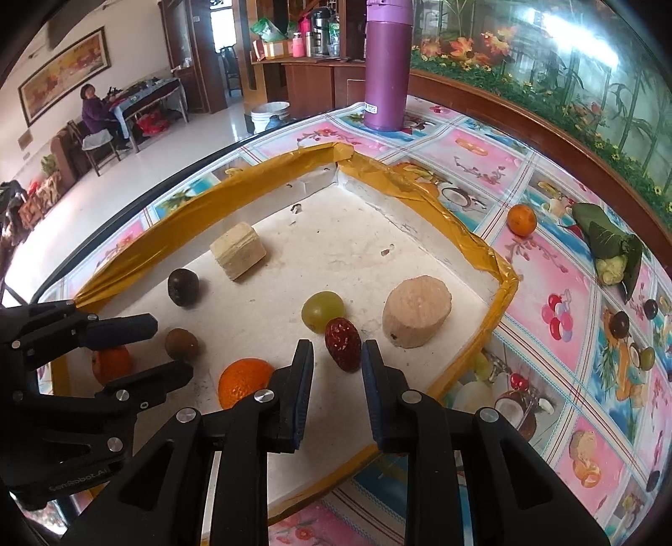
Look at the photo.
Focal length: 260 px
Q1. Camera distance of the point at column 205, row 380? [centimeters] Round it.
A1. ~14 cm

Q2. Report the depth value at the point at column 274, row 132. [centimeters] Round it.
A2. ~31 cm

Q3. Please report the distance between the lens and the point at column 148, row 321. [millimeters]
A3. ~135 mm

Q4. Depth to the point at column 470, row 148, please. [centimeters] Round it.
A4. ~31 cm

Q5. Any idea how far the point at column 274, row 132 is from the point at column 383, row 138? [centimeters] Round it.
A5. ~15 cm

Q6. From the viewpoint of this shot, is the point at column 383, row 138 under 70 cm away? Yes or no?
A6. Yes

